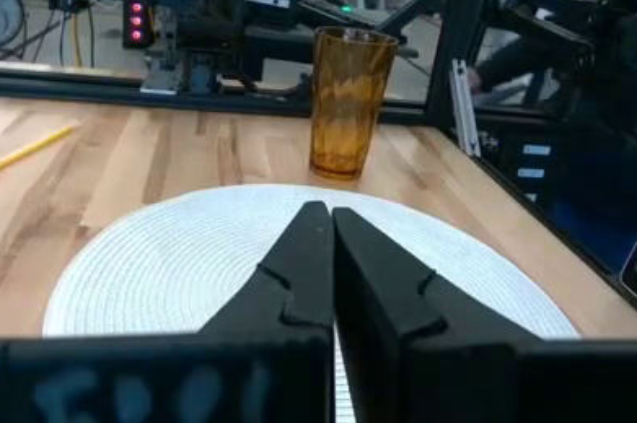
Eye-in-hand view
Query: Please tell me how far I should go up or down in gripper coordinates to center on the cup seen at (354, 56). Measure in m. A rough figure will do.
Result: 0.04 down
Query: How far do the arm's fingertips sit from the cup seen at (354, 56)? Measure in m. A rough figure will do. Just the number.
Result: 0.40
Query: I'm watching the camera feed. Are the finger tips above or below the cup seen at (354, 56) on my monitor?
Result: below
